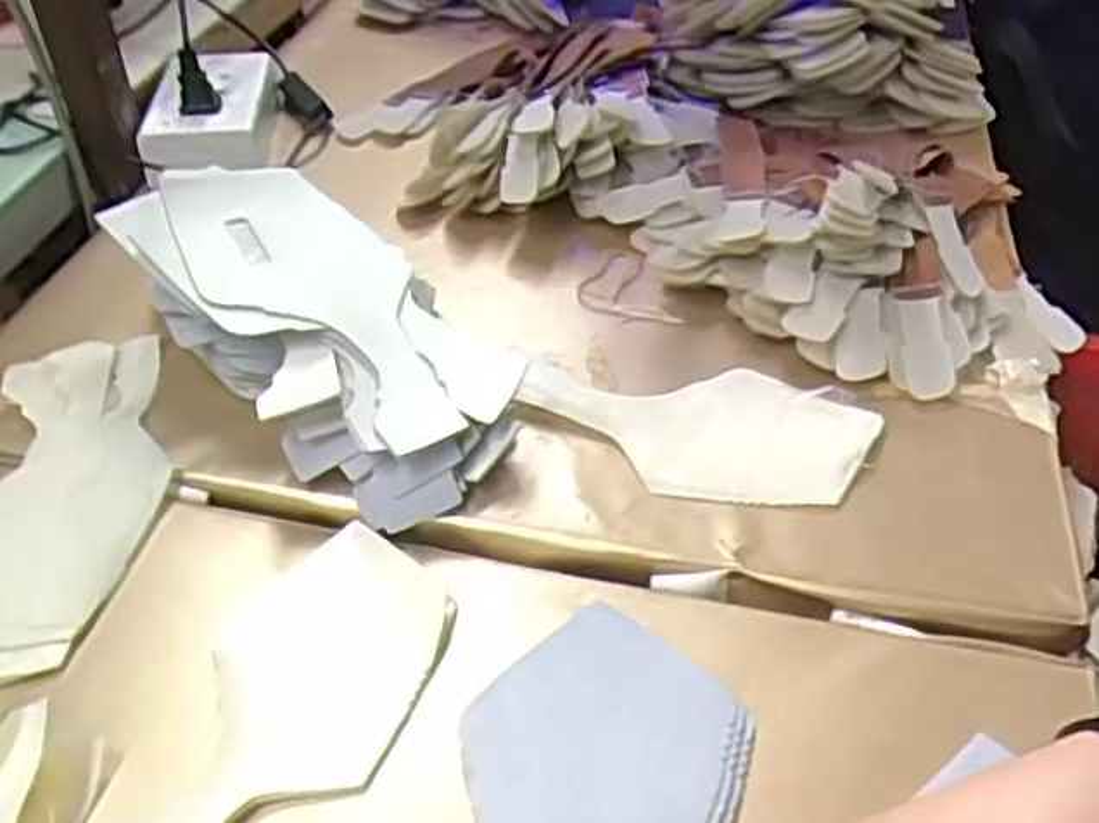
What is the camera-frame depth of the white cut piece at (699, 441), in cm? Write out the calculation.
Opposite edges: (516, 399), (884, 423)
Real size across the line of sight ≈ 17.3 cm
Size in pixels = sqrt((884 - 516)^2 + (423 - 399)^2) = 369 px
Focal length ≈ 1050 px
Depth = focal length * real size / size in pixels = 1050 * 17.3 / 369 = 49.2 cm
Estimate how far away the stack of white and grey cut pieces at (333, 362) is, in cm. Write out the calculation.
Opposite edges: (113, 206), (455, 509)
Real size across the line of sight ≈ 21.9 cm
Size in pixels = sqrt((455 - 113)^2 + (509 - 206)^2) = 457 px
Depth = focal length * real size / size in pixels = 1050 * 21.9 / 457 = 50.3 cm
